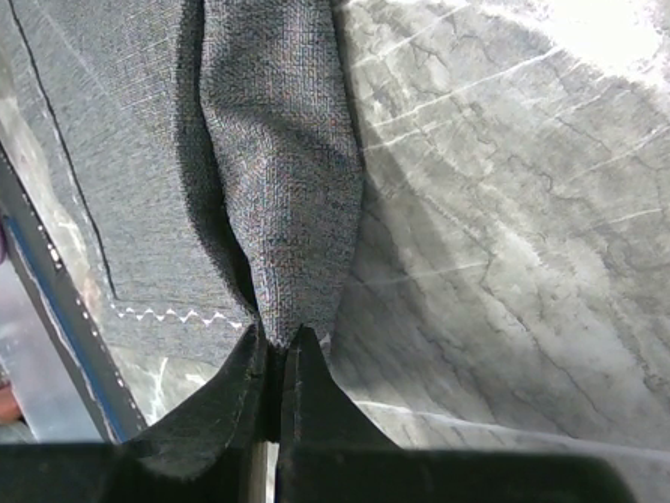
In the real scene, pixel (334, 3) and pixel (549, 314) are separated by 9 cm, point to point.
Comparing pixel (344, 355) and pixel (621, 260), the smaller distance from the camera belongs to pixel (621, 260).
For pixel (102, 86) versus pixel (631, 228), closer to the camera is pixel (631, 228).
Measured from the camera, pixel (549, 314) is 12 cm away.
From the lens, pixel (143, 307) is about 28 cm away.
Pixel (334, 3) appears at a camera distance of 14 cm.
